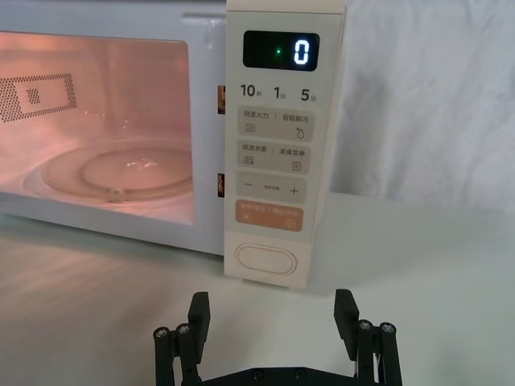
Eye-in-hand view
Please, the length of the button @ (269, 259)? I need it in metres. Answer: 0.057 metres.
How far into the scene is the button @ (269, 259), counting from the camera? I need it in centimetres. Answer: 29.2 centimetres.
